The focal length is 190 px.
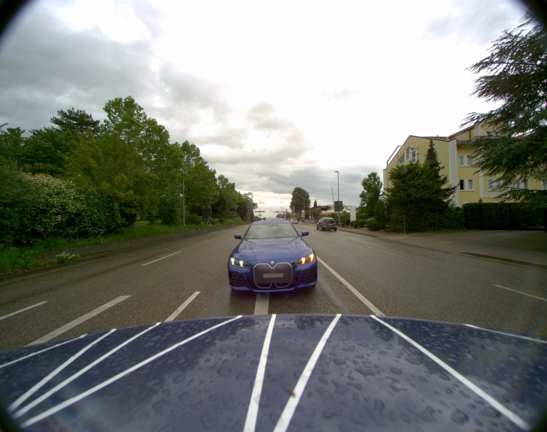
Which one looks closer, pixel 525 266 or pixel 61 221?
pixel 525 266

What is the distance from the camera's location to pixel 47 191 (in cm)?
820

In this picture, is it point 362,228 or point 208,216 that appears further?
point 208,216

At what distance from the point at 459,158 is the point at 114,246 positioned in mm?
36791

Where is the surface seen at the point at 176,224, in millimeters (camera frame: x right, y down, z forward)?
(-9598, 590, 18884)

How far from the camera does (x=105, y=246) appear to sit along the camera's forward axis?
395 inches

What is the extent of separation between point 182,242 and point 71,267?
25.9ft

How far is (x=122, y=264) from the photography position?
8058mm

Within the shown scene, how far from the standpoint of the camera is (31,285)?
224 inches

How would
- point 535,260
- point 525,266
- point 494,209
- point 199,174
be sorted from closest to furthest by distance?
point 525,266, point 535,260, point 494,209, point 199,174

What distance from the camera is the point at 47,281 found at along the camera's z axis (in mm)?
6040

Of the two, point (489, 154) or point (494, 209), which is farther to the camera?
point (494, 209)

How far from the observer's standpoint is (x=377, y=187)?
137 feet

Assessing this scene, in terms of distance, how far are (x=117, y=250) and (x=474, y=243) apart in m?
19.7

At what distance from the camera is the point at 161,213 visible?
17560 millimetres

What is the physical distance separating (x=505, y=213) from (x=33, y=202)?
95.8 ft

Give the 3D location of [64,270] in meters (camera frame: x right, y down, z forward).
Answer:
(-8.14, 2.03, 7.45)

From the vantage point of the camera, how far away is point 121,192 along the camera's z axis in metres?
11.2

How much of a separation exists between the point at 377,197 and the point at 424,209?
2958cm

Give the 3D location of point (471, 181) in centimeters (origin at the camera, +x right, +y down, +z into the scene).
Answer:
(2567, -475, 2504)

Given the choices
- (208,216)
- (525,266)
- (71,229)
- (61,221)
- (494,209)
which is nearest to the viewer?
(525,266)

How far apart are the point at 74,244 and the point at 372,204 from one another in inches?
1815

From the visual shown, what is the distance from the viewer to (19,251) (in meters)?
7.77
